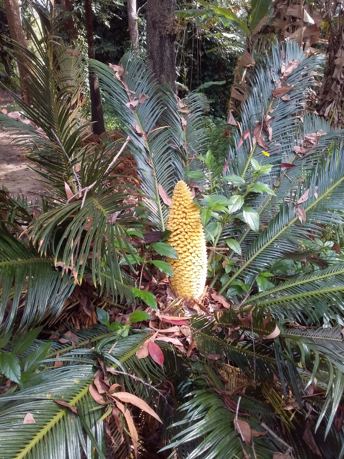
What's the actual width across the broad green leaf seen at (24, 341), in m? About 0.04 m.
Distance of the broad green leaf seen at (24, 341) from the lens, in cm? Roughly 95 cm.
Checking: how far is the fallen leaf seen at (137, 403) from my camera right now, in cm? It's roughly 88 cm from the lens.
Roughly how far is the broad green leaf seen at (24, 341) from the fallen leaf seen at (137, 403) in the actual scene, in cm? Close to 34 cm.
